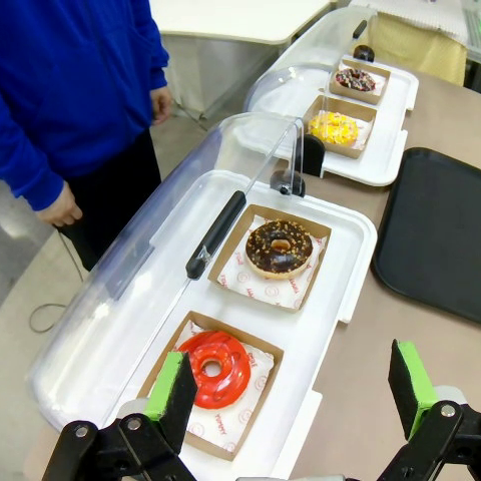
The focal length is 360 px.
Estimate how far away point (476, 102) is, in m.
0.81
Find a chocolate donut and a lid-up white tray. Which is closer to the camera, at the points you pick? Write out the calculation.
Chocolate donut: pixel (280, 246), depth: about 50.8 cm
Lid-up white tray: pixel (302, 333), depth: about 45.6 cm
Compare the depths: 45.6 < 50.8
Closer: lid-up white tray
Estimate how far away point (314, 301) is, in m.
0.48
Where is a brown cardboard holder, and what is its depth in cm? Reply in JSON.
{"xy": [206, 323], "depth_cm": 43.8}
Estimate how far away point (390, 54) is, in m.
1.29
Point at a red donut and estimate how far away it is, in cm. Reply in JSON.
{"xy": [210, 346], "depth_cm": 41.1}
